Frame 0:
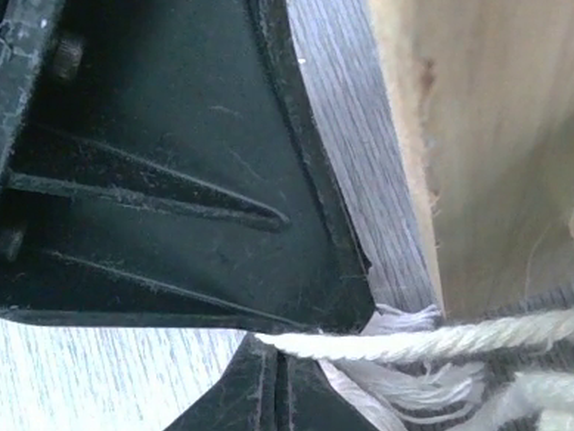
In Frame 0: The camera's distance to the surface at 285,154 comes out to 105 millimetres.
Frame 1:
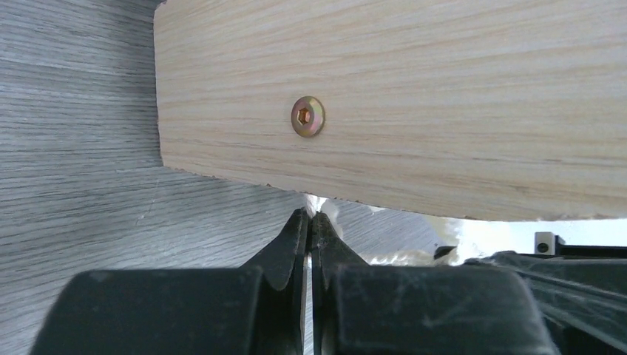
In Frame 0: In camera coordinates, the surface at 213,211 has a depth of 103 millimetres.
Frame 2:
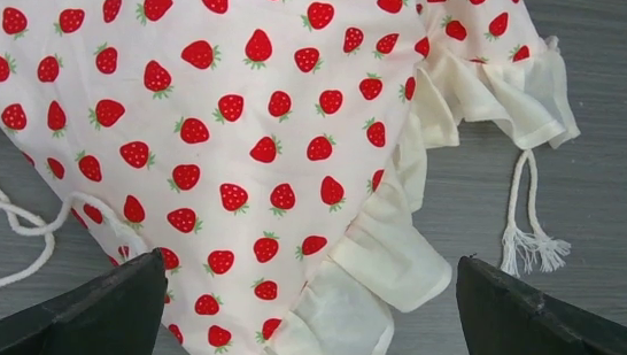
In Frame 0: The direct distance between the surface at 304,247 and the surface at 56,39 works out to 54 millimetres.
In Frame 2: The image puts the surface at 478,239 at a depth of 403 millimetres.
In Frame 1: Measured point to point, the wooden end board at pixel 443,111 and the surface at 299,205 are 179 millimetres apart.
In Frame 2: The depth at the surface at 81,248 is 359 millimetres.
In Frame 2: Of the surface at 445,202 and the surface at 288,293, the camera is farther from the surface at 445,202.
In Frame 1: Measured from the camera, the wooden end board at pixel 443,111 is 69 millimetres away.
